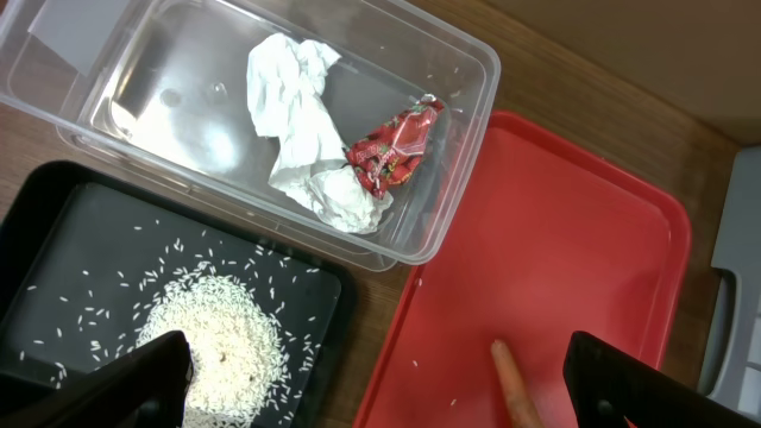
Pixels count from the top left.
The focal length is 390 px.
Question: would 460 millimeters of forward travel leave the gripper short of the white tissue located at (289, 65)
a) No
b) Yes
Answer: a) No

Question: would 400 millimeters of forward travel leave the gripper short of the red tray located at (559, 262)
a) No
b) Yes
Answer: a) No

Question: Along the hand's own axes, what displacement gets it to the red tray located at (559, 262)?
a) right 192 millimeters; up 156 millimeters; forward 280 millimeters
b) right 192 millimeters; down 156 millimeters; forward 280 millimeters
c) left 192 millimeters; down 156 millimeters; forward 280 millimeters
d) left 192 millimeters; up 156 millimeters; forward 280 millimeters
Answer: b) right 192 millimeters; down 156 millimeters; forward 280 millimeters

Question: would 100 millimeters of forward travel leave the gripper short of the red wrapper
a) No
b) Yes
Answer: b) Yes

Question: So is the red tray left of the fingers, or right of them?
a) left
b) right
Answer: b) right

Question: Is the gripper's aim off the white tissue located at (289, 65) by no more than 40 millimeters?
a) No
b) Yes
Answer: a) No

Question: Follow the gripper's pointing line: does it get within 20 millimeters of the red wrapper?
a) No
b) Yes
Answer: a) No

